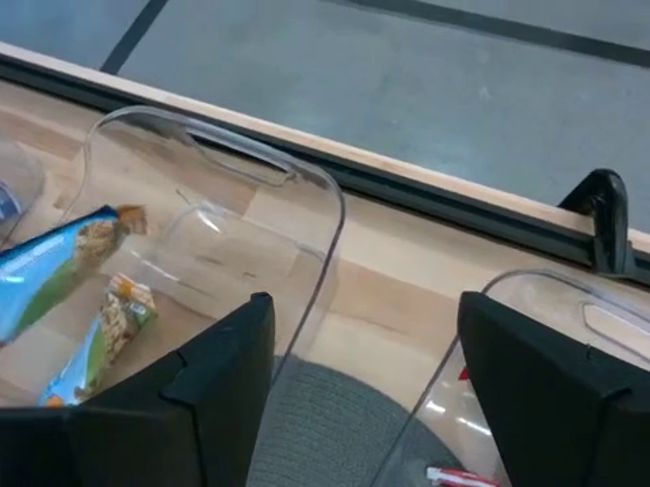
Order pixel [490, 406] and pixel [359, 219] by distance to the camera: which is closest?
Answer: pixel [490, 406]
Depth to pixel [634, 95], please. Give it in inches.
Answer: 51.4 inches
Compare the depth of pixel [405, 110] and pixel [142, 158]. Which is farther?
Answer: pixel [405, 110]
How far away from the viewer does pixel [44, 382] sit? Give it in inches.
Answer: 12.8 inches
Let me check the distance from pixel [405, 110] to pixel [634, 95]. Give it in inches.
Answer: 27.3 inches
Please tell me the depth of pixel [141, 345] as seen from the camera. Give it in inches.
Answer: 12.9 inches
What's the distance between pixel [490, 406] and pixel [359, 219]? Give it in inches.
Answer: 10.3 inches
